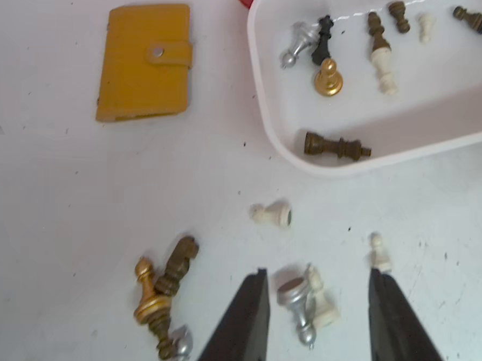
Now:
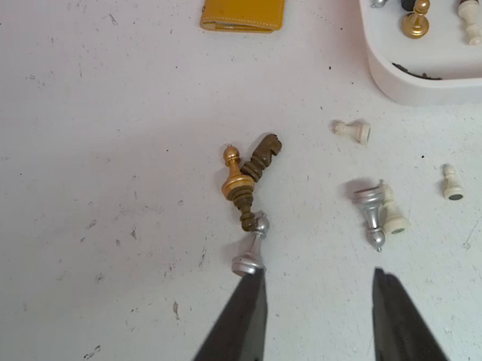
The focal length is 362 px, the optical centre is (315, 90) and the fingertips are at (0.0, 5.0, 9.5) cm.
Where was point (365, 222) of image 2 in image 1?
[294, 318]
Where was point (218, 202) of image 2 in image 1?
[134, 327]
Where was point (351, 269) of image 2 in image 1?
out of view
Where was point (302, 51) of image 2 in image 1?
[213, 130]
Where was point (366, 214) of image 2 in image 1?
[294, 311]
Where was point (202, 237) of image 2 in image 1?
out of view
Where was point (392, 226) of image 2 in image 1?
[321, 321]
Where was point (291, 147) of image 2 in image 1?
[211, 245]
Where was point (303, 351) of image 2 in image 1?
out of view
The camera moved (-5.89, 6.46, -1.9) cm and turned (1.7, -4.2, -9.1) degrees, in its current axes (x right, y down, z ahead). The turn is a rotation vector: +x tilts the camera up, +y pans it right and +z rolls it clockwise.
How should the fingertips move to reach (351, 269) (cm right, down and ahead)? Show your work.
Same point in image 1: out of view, so can't triangulate
Estimated depth ≈ 26.8 cm
Right of the camera ≈ 2.7 cm
Down from the camera ≈ 12.4 cm
Offset = (right, down, depth) - fingertips = (2.7, 12.4, 26.8) - (0.0, 5.0, 9.5) = (2.7, 7.4, 17.3) cm
Is that point where the fingertips would close? no
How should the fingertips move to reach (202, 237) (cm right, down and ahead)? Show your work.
Same point in image 1: out of view, so can't triangulate
Estimated depth ≈ 27.9 cm
Right of the camera ≈ -8.7 cm
Down from the camera ≈ 10.6 cm
Offset = (right, down, depth) - fingertips = (-8.7, 10.6, 27.9) - (0.0, 5.0, 9.5) = (-8.7, 5.6, 18.4) cm
Is that point where the fingertips would close? no
